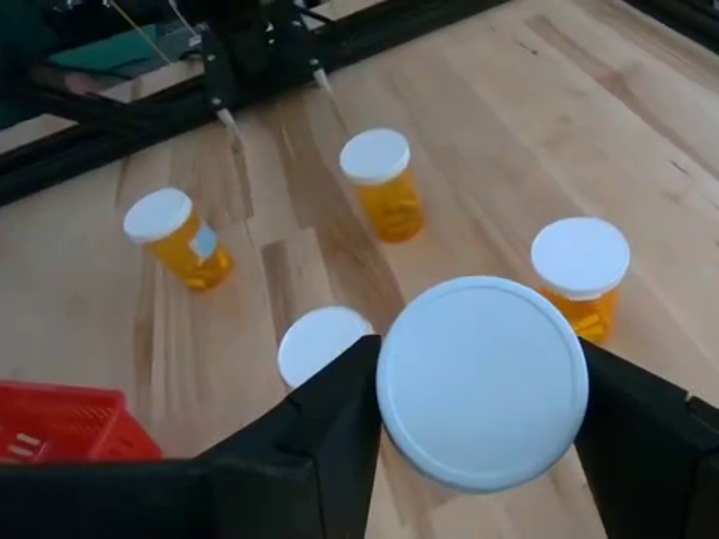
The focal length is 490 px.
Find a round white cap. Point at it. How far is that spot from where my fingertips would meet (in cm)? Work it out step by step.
Where the fingertips would meet: at (480, 354), depth ≈ 10.9 cm
Round white cap: at (376, 152), depth ≈ 31.0 cm
Forward = object depth − fingertip depth = 31.0 − 10.9 = 20.1 cm
Right of the fingertips ≈ -4.7 cm
Down from the fingertips ≈ -9.4 cm
Straight-line distance = √(forward² + right² + down²) = √(20.1² + (-4.7)² + (-9.4)²) = 22.7 cm
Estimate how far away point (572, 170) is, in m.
0.357
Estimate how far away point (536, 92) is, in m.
0.425
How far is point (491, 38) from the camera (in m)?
0.499
